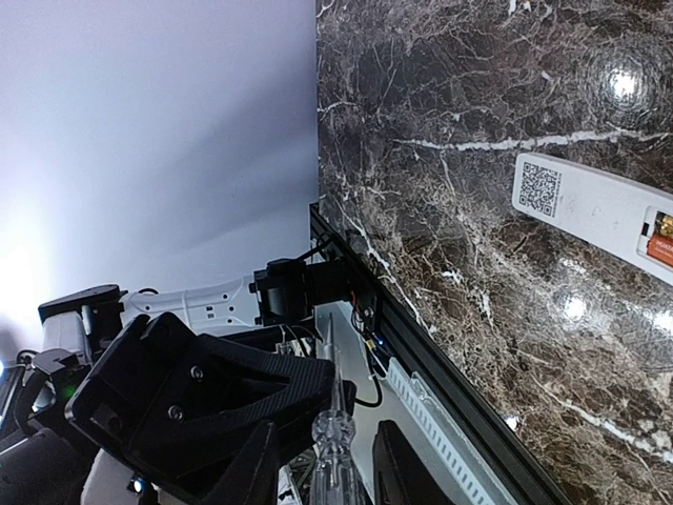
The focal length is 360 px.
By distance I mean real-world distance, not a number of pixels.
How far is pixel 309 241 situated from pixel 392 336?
1.107ft

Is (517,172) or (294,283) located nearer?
(517,172)

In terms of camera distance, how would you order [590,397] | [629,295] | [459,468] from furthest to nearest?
[459,468], [590,397], [629,295]

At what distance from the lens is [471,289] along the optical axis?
0.927ft

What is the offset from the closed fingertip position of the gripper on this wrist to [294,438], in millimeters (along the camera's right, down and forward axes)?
(-11, 10, 16)

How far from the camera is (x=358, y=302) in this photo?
516 mm

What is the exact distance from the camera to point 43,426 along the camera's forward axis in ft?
0.534

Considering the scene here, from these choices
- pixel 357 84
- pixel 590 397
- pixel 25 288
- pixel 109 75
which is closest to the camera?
pixel 590 397

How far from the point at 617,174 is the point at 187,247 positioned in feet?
2.167

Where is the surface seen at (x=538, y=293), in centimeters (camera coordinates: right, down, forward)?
(14.2, 2.6, 21.2)

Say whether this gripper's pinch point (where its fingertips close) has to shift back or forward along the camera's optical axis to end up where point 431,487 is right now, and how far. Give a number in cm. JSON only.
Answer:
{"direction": "back", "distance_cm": 3.3}

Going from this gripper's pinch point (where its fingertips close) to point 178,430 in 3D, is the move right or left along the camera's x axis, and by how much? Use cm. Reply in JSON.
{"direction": "left", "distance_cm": 5.3}

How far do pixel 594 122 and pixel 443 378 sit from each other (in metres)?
0.276

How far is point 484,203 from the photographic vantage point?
25.2 cm

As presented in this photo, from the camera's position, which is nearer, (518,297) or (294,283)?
(518,297)

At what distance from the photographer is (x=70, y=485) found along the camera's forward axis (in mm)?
129

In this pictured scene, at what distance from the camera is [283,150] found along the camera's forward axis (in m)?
0.630

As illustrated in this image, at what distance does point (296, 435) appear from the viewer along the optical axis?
110mm

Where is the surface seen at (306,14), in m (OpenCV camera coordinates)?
(-0.034, -0.410, 0.525)

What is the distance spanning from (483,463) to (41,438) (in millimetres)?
352

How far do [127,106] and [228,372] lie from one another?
56.0cm

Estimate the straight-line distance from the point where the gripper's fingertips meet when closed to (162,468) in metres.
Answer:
0.070

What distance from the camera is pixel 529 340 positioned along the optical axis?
224mm

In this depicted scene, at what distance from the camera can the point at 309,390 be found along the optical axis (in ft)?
0.357

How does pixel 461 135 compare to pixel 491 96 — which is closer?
pixel 491 96

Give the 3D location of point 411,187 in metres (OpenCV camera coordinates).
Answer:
(0.084, -0.065, 0.347)

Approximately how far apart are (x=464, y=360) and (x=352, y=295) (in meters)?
0.237
